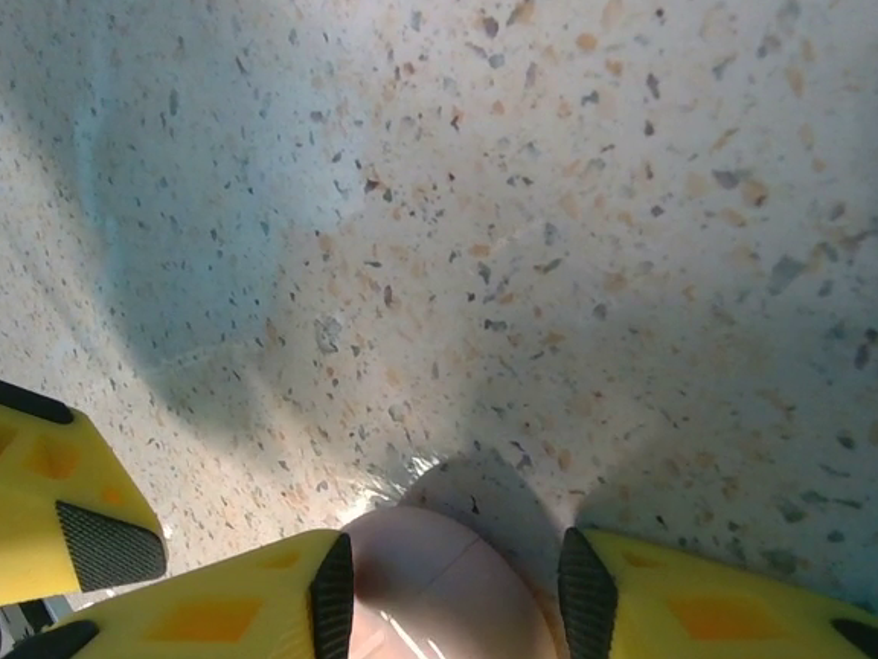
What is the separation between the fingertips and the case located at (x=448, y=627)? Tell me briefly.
About 0.01 metres.
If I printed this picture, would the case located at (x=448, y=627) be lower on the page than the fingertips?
Yes.
